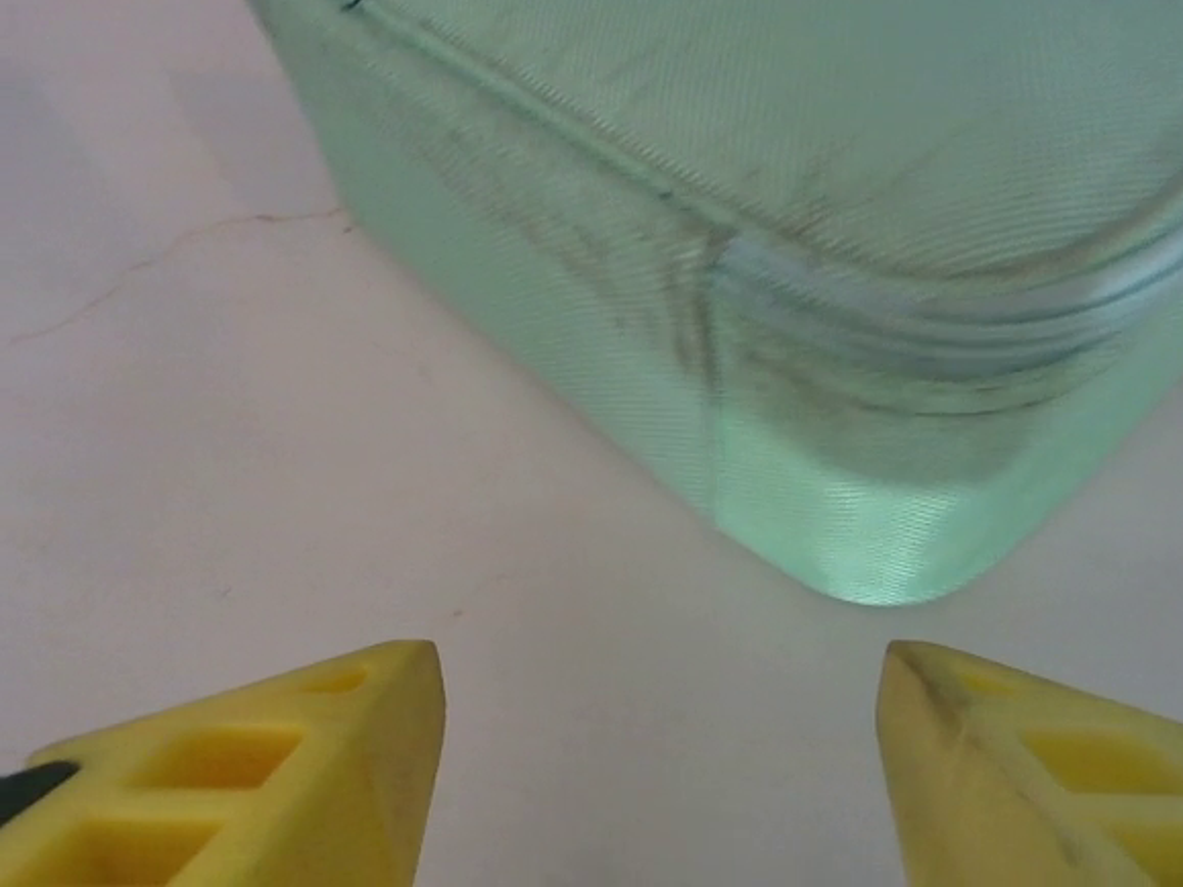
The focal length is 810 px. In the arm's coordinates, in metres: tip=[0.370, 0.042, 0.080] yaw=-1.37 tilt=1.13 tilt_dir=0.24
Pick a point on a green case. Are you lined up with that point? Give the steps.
Green case: at (859, 213)
Where the gripper would land if it went straight down: (687, 808)
Gap right in the picture: about 0.028 m
Gap up in the picture: about 0.060 m
Picture right, in the arm's axes = (cos(yaw), sin(yaw)) = (cos(-1.37), sin(-1.37)) = (0.199, -0.980)
Picture up, in the arm's axes = (-sin(yaw), cos(yaw)) = (0.980, 0.199)
Move = gap right * picture right + gap up * picture up = 0.028 * (0.199, -0.980) + 0.060 * (0.980, 0.199) = (0.064, -0.015) m
Goal = tip + move = (0.370, 0.042) + (0.064, -0.015) = (0.434, 0.027) m
Distance to move = sqrt(0.064^2 + (-0.015)^2) = 0.066 m
Lined up (within 0.02 m)? 0.066 >= 0.02, so no
